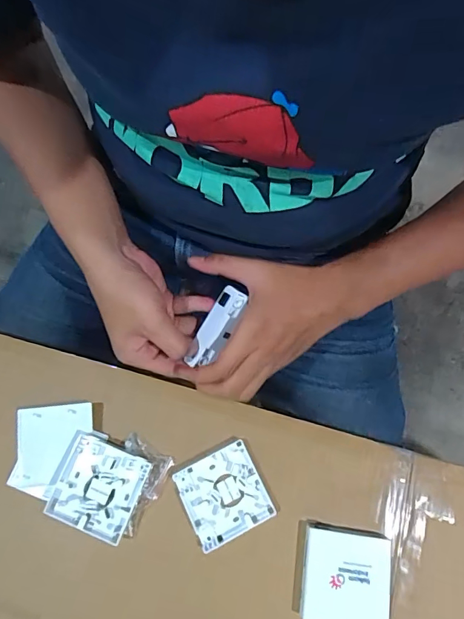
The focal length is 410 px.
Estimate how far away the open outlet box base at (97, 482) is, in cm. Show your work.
Edge pixels: (117, 445), (78, 530)
Physical size ≈ 10.2 cm
Size in the image = √((117 - 78)² + (530 - 445)²) = 94 px
Distance = focal length × physical size / size in the image = 410 × 10.2 / 94 = 44.5 cm
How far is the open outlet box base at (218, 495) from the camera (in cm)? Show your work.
Edge pixels: (203, 455), (243, 534)
Physical size ≈ 9.8 cm
Size in the image = √((243 - 203)² + (534 - 455)²) = 89 px
Distance = focal length × physical size / size in the image = 410 × 9.8 / 89 = 45.1 cm
